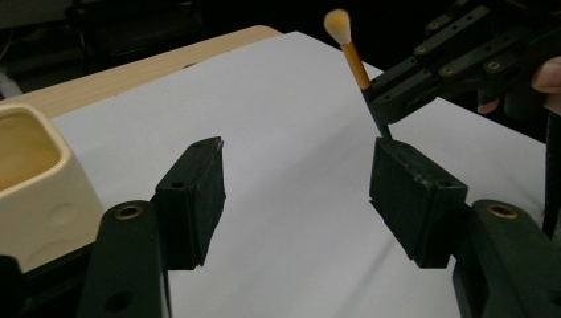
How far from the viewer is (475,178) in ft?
1.186

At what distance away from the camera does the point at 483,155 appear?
0.396m

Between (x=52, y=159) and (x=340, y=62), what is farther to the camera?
(x=340, y=62)

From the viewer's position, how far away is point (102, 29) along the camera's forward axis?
0.955 meters

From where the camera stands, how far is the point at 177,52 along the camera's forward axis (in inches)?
20.64

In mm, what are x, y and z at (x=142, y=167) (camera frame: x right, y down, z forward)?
(-147, 9, 305)

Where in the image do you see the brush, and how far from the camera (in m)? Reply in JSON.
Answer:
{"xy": [351, 53], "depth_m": 0.161}

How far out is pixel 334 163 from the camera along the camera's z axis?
34.7 cm

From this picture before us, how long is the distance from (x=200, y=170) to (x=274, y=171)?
244 mm

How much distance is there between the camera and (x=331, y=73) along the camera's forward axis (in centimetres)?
49.7

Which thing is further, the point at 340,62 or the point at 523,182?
the point at 340,62

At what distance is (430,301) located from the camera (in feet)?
0.807

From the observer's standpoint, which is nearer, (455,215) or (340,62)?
(455,215)

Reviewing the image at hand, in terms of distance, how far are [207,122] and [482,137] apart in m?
0.401

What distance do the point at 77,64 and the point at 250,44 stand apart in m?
1.444

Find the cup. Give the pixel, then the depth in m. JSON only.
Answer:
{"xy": [32, 179], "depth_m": 0.152}

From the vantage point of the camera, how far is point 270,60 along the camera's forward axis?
0.503m

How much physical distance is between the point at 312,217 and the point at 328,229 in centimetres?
1.9

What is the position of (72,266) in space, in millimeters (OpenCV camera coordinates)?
(-48, 25, 65)
